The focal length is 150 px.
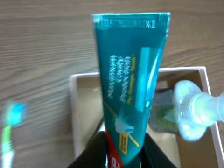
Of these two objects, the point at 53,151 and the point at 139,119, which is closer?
the point at 139,119

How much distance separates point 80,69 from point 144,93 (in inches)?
9.19

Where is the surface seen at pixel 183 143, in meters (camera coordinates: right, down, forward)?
(0.133, 0.109, 0.268)

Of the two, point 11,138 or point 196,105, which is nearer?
point 196,105

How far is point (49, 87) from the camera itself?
0.869 ft

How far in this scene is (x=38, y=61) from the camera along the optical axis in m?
0.269

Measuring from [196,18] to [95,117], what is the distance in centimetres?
33.3

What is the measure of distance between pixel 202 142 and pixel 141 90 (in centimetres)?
22.2

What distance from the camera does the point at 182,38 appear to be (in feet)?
1.101

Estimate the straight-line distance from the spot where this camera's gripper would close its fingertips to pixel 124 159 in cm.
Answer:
2.4

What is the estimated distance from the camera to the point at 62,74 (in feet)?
0.894

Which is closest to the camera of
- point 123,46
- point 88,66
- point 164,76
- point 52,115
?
point 123,46

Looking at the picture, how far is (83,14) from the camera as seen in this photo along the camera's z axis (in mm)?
300

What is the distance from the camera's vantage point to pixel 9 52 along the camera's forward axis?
0.263m

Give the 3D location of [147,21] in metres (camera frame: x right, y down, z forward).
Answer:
(0.013, -0.023, 0.054)

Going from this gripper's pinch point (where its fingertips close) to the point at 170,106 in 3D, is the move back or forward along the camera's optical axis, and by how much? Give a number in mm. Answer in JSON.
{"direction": "forward", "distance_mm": 113}

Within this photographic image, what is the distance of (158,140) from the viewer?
0.283 meters

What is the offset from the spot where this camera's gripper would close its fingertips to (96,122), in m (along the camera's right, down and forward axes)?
(-0.034, 0.033, 0.173)

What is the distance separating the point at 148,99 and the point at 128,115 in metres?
0.011

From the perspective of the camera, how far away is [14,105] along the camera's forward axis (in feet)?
0.822

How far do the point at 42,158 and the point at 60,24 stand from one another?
232mm

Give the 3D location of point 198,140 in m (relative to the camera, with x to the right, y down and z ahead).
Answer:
(0.137, 0.090, 0.227)

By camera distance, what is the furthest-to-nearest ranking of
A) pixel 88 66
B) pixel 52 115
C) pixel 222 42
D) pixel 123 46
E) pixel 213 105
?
pixel 222 42, pixel 88 66, pixel 52 115, pixel 213 105, pixel 123 46

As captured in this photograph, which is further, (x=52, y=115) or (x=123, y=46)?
(x=52, y=115)

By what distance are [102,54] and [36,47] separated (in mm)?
252

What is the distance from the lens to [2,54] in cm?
26.0

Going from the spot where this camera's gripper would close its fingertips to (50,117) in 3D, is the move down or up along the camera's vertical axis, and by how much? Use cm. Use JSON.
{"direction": "down", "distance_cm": 2.2}
